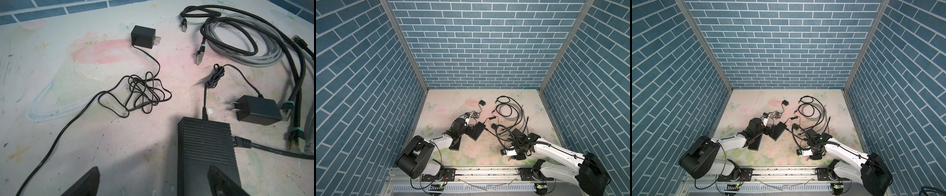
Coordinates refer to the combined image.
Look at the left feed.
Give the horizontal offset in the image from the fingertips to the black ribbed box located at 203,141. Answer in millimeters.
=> 67 to the right
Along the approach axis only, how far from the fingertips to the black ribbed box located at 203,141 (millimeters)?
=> 45
